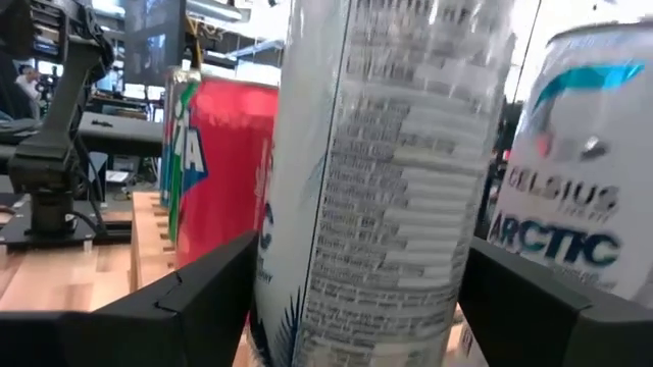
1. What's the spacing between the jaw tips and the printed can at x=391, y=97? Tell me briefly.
Measured at the fingertips, my distance to the printed can at x=391, y=97 is 5.8 cm.
